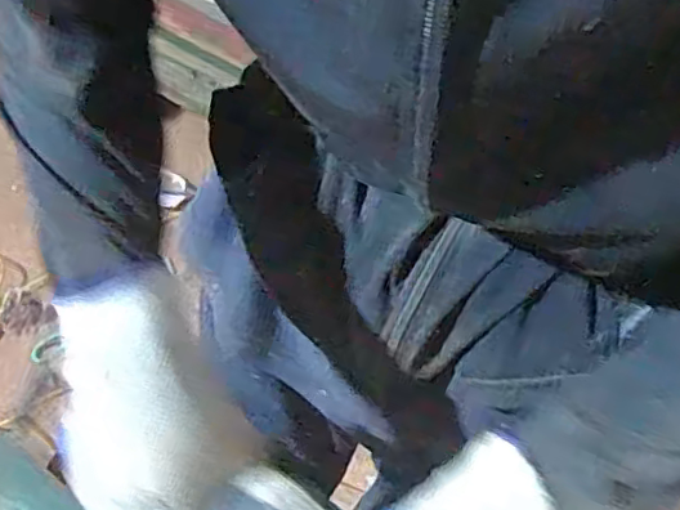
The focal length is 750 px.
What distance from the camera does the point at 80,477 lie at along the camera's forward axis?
0.339 m

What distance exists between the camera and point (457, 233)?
38.6cm

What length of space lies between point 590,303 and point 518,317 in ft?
0.112

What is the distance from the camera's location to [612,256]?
0.939ft

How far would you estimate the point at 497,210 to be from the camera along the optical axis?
0.275m

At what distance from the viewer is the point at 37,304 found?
1.479 metres

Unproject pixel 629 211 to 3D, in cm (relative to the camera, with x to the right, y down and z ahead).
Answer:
(9.5, -1.3, 26.2)

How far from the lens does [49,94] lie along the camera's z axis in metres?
0.344

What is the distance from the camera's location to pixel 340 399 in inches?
19.42

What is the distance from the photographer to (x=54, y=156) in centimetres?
34.2

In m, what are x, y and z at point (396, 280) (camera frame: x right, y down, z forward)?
(0.028, 0.014, 0.396)

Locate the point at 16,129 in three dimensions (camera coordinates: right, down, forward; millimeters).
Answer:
(-153, -59, 349)

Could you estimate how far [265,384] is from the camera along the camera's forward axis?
55.0cm
